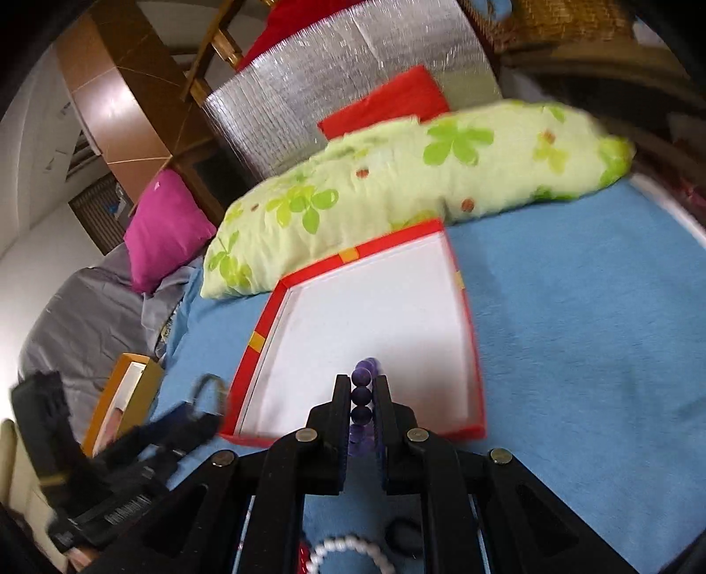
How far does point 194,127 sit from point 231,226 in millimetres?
741

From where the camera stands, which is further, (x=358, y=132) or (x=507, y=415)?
(x=358, y=132)

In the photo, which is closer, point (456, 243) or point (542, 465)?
point (542, 465)

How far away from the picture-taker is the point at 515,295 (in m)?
0.229

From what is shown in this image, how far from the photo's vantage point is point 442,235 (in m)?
0.330

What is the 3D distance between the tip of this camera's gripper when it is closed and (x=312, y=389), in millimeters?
153

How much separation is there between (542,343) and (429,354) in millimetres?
100

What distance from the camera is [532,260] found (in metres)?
0.244

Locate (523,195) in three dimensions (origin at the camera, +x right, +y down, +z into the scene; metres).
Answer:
(0.214, -0.149, 0.279)

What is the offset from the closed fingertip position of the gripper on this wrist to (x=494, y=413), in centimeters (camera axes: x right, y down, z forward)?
(9.9, 3.8, 4.1)

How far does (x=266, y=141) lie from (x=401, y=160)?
2.622ft

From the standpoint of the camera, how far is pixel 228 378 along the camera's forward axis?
1.197 ft

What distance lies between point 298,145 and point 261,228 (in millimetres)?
648

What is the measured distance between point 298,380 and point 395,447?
23.2 cm

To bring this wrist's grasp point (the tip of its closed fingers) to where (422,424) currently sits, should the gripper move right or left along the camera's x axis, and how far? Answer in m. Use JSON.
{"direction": "right", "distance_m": 0.048}

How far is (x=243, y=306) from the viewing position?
51.0 centimetres

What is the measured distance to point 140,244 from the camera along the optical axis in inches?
27.00

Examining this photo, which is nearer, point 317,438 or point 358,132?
point 317,438

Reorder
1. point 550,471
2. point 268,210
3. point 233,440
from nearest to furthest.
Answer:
point 550,471
point 233,440
point 268,210

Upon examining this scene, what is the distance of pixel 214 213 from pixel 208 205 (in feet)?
0.135

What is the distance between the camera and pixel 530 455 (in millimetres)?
136

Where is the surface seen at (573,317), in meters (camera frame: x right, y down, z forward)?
(0.188, 0.005, 0.181)

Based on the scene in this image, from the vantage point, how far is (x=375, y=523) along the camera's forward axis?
15.3 centimetres

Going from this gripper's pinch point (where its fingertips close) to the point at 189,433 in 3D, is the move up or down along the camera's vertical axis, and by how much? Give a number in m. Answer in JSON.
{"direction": "down", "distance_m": 0.043}

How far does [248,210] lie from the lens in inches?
19.19

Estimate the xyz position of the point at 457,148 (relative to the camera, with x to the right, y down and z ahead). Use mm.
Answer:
(126, -207, 283)

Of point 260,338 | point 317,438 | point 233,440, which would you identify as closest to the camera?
point 317,438
